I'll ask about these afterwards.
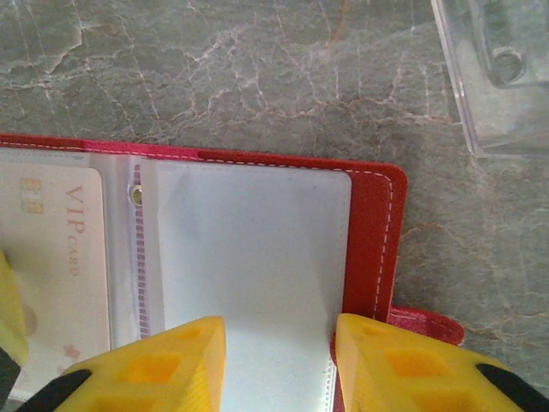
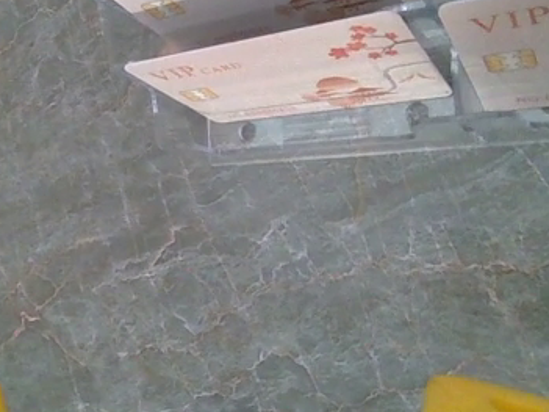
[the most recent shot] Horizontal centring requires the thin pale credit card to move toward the left.
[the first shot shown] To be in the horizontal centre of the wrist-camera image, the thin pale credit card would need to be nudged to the right.
